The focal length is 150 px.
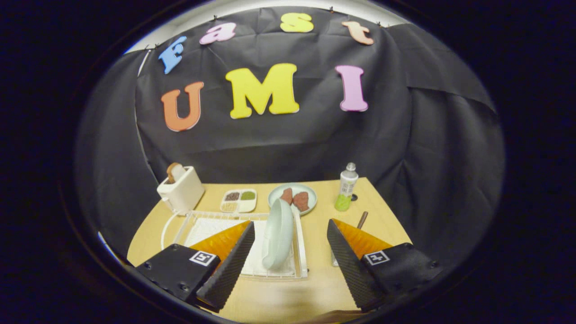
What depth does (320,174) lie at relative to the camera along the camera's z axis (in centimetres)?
83.0

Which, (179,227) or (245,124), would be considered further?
(245,124)

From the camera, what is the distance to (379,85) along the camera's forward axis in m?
0.589

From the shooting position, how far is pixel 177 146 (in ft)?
2.130

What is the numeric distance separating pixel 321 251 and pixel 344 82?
0.841 m

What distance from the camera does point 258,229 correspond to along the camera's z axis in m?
0.429

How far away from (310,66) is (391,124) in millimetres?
603

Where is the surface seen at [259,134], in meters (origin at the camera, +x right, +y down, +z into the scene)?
(-0.161, -0.180, 0.702)

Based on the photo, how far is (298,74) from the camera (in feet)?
1.882

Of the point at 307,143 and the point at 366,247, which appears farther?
the point at 307,143

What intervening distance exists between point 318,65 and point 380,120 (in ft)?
1.624

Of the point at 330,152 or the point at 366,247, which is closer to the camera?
the point at 366,247

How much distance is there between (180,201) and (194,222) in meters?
0.113

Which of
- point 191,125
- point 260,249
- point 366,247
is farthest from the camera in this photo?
point 191,125

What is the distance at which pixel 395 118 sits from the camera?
26.51 inches

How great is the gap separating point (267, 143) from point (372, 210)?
0.606 meters

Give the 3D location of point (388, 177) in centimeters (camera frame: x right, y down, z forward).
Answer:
(67.9, 9.2, 86.0)

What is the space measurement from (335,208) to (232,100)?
2.391ft

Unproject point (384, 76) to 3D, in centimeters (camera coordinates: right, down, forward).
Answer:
(55.4, -61.1, 55.2)

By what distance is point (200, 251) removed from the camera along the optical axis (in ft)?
0.206

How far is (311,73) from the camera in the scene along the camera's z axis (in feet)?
1.876

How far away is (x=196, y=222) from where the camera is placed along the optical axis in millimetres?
429

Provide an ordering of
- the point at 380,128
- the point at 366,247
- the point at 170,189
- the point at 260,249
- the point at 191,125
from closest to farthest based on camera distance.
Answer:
1. the point at 366,247
2. the point at 260,249
3. the point at 170,189
4. the point at 191,125
5. the point at 380,128
